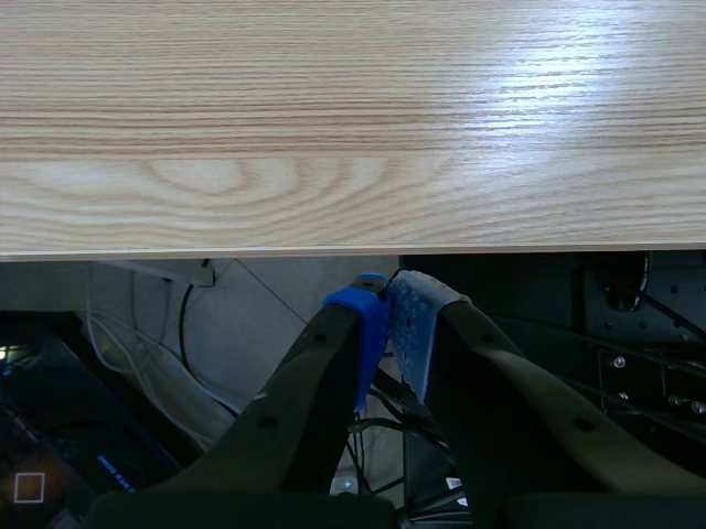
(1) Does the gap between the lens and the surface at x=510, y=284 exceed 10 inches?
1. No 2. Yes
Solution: 2
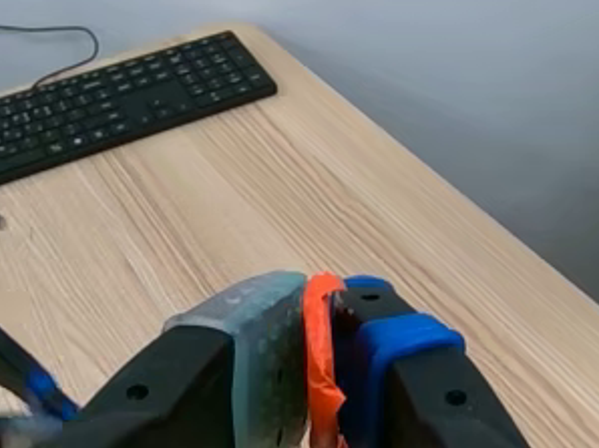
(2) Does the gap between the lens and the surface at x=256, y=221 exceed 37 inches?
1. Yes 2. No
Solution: 2
